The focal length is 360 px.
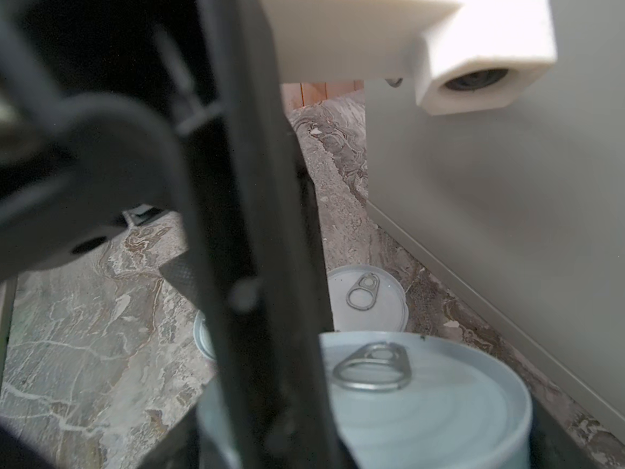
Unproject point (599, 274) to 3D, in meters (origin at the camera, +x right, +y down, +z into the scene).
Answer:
(0.165, 0.022, 0.190)

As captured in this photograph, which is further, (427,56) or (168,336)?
(168,336)

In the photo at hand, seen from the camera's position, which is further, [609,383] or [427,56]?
[609,383]

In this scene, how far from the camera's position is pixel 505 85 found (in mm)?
87

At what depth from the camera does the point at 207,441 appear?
8.1cm

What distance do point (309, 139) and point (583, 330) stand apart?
44.8cm

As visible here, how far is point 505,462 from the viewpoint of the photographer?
0.199ft

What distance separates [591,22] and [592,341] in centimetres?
17.6

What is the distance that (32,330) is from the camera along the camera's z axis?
37.3 cm

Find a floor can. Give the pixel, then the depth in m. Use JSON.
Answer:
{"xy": [367, 300], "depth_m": 0.264}

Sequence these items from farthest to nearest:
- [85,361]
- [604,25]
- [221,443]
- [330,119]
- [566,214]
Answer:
[330,119]
[85,361]
[566,214]
[604,25]
[221,443]

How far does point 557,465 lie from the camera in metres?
0.068

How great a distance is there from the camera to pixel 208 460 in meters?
0.079

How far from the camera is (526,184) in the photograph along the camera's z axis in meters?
0.209

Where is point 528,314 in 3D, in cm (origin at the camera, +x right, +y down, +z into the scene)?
(16.1, 5.5, 25.4)

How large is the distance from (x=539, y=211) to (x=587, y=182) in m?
0.038

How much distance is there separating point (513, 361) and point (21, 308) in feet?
1.474

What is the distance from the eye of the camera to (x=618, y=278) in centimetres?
18.1
